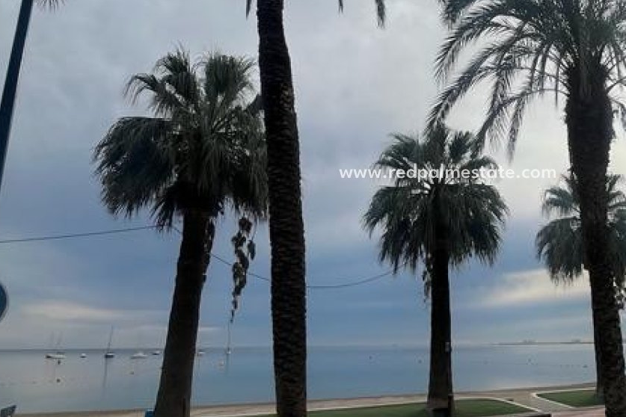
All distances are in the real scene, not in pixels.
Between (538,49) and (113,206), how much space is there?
14170 mm

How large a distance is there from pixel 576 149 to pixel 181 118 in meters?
12.7

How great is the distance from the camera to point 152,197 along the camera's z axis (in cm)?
2117

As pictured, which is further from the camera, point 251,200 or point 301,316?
point 251,200

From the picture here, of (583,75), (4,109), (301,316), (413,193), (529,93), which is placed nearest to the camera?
(4,109)

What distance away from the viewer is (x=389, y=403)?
30.5 meters

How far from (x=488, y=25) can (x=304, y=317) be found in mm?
9720

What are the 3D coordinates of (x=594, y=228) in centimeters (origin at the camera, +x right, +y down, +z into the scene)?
(722, 52, 1428)

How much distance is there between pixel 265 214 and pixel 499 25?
405 inches

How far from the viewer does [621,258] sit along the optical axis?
1291 inches

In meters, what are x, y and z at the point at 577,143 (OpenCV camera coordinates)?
(6.93, -1.72, 14.59)

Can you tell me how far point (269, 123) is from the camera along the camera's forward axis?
422 inches

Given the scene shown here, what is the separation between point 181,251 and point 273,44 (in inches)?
459

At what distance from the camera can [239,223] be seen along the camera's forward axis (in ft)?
72.2

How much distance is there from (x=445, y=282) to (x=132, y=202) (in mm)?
12900

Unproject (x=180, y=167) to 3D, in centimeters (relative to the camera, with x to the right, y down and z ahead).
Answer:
(-395, -139, 2077)

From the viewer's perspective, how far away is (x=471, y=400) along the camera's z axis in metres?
29.4

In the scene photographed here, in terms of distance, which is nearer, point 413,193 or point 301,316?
point 301,316

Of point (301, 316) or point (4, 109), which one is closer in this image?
point (4, 109)

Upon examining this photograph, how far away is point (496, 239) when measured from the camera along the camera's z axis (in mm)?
27465

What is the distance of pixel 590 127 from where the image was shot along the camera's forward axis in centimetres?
1428

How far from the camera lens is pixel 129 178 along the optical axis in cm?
2060

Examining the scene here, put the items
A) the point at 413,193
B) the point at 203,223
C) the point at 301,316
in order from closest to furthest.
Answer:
the point at 301,316, the point at 203,223, the point at 413,193
